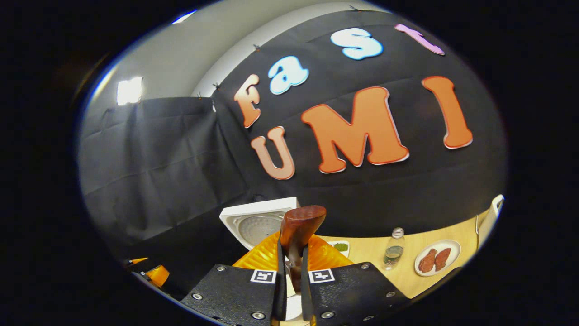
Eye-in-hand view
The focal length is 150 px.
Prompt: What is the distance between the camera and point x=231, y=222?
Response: 326 mm

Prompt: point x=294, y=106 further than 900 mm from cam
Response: no

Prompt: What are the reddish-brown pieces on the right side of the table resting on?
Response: A white plate

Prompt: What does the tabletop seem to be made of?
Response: The tabletop seems to be made of light-coloured wood.

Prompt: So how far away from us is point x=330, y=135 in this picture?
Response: 520 mm

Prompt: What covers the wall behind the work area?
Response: A dark black cloth or sheet hangs behind the work area, with colourful cut-out letters on it.

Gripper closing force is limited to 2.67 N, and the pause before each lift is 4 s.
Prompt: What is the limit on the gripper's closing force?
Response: The gripper's closing force is limited to 2.67 N.

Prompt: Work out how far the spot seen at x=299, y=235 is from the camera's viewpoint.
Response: 93 mm

